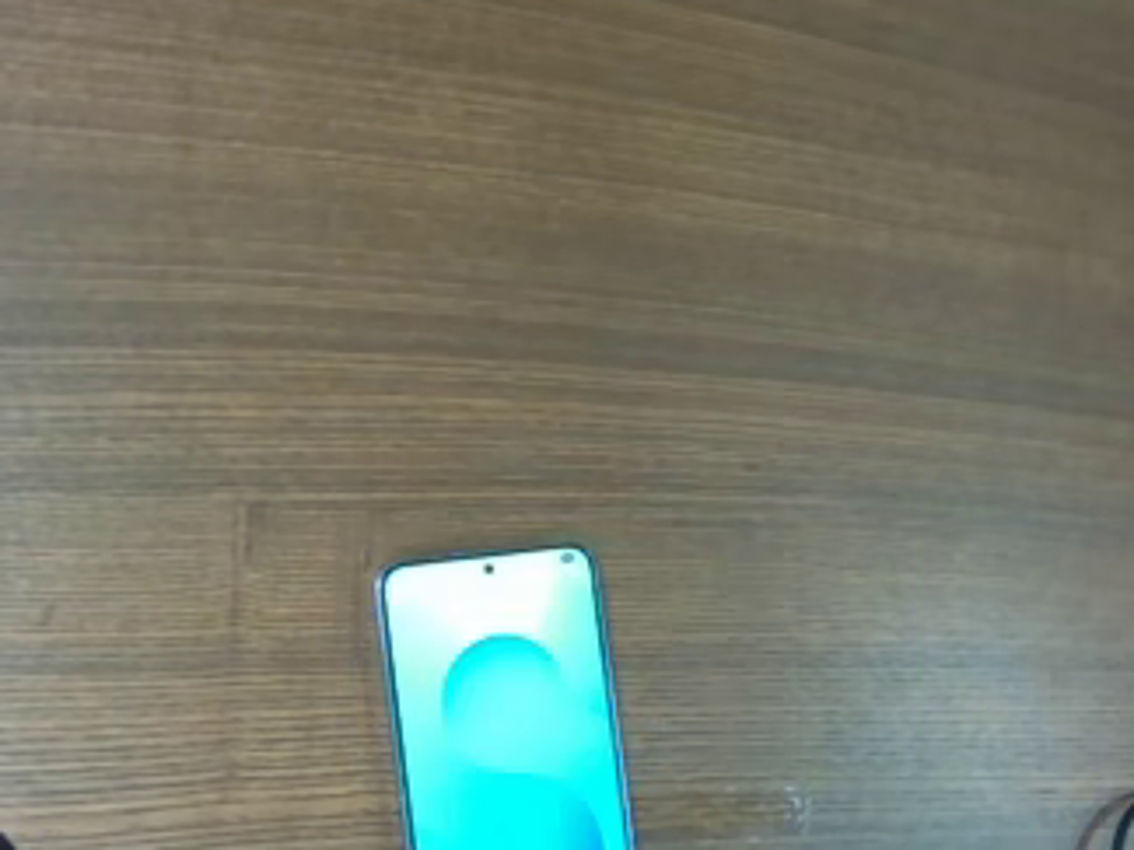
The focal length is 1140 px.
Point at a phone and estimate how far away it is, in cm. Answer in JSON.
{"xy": [495, 617], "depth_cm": 34.9}
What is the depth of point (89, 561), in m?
0.321
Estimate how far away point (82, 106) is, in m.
0.334
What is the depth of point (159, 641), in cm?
32.5
